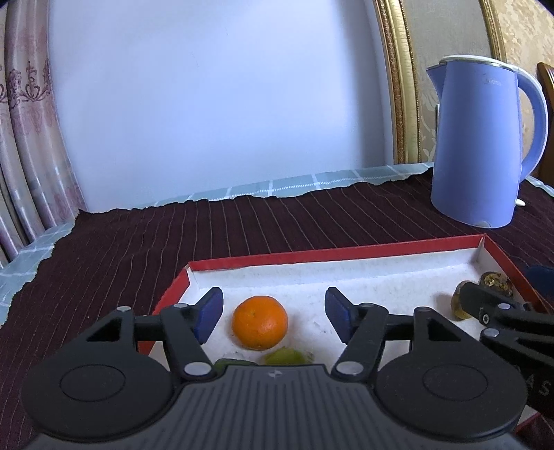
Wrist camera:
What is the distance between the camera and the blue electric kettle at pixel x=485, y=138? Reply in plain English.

Along the camera's viewing axis, the blue electric kettle at pixel x=485, y=138 is 23.7cm out.

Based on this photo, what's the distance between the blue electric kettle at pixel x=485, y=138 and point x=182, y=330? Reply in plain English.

Point x=182, y=330 lies at a distance from the blue electric kettle at pixel x=485, y=138 of about 37.3cm.

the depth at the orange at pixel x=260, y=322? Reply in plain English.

The depth of the orange at pixel x=260, y=322 is 18.0cm.

